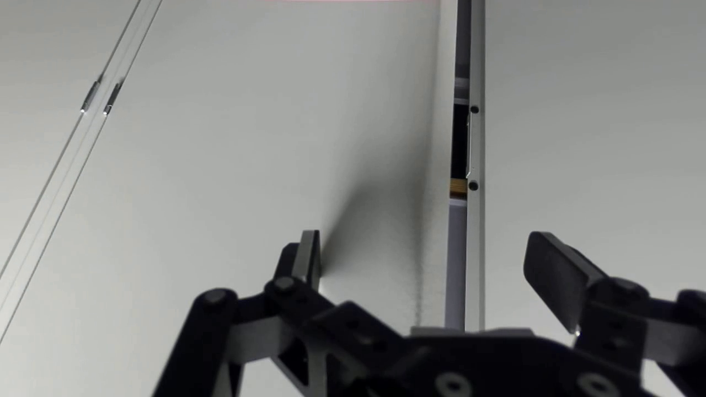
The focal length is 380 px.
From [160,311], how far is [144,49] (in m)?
0.483

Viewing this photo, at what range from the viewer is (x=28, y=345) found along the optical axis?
0.504 m

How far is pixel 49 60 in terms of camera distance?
693mm

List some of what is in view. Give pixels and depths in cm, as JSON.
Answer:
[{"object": "swung-out door", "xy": [595, 127], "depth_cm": 62.2}, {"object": "closed door", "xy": [258, 154], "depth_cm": 60.2}]

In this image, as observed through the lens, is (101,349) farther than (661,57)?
No

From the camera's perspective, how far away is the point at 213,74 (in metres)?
0.670

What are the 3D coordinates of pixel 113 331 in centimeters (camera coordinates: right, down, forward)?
(-31.4, 18.0, 50.8)

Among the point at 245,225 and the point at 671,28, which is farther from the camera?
the point at 671,28

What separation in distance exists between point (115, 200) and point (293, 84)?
0.339 meters

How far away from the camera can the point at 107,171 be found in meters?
0.599

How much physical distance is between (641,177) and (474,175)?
245 mm

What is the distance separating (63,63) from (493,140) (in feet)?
2.551

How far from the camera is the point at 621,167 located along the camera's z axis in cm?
59.0

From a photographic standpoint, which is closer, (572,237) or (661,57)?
(572,237)

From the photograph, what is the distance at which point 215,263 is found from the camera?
535 mm

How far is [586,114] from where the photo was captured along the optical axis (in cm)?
63.3

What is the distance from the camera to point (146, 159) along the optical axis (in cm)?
60.4

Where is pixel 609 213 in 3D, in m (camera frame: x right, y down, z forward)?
(0.389, 0.023, 0.561)
